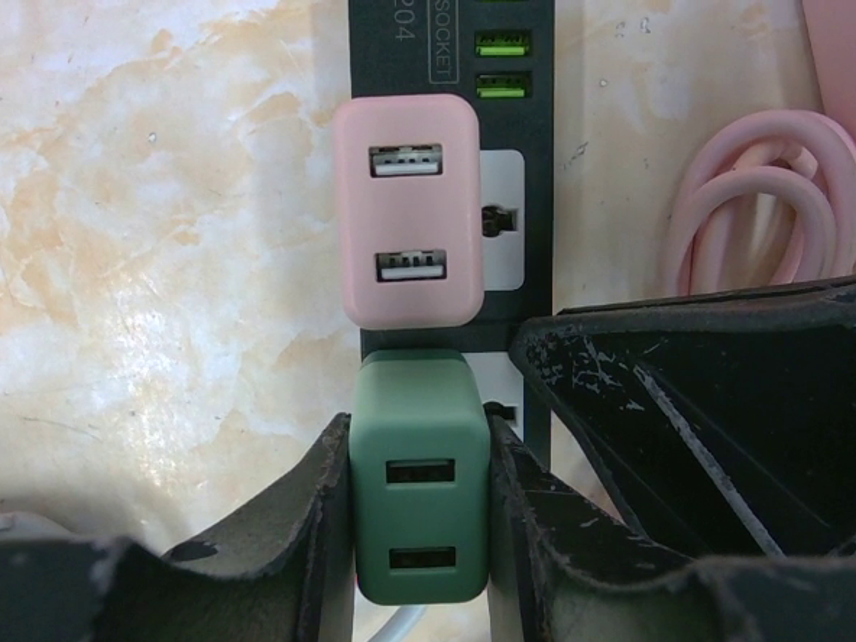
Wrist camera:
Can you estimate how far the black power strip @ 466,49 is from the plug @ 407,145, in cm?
Close to 6 cm.
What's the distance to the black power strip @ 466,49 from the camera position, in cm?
The depth is 14 cm.
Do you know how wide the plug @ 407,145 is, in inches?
I'd put it at 1 in.
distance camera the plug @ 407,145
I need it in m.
0.10 m.
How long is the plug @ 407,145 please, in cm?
Approximately 4 cm.
